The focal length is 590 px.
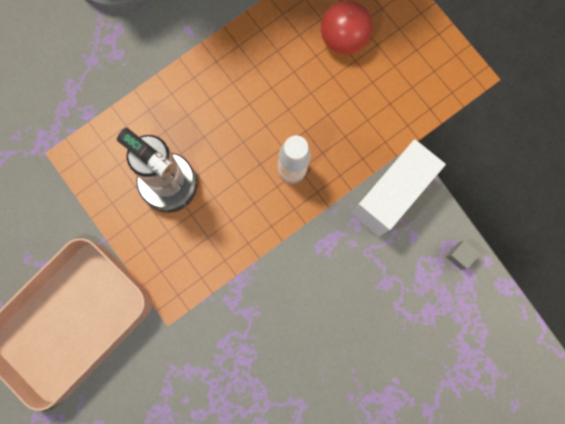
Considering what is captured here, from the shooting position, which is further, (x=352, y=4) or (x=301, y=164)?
(x=352, y=4)

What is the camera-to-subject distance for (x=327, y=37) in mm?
861

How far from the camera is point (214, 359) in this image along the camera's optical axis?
2.720 ft

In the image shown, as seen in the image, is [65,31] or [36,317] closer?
[36,317]

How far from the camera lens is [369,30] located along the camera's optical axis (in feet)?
2.822

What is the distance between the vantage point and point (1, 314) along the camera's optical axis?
2.582ft

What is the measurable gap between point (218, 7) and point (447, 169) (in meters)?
1.102

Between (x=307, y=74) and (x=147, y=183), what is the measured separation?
0.313m

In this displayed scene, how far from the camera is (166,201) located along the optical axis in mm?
828

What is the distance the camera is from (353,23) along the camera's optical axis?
0.843 meters

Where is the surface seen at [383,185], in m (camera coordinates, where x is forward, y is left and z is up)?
(0.795, -0.135, 0.035)

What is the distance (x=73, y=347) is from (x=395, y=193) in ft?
1.644

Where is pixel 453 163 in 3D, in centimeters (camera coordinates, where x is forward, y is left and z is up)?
(182.4, -51.8, 14.7)

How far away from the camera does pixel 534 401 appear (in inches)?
32.80

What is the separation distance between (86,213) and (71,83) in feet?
0.669

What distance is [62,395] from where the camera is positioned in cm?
76.2

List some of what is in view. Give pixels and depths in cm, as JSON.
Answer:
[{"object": "block", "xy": [462, 255], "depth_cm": 83.5}, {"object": "bottle", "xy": [294, 159], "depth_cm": 75.7}, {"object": "bin", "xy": [63, 324], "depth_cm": 82.7}, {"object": "battery", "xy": [144, 152], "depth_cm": 68.0}]
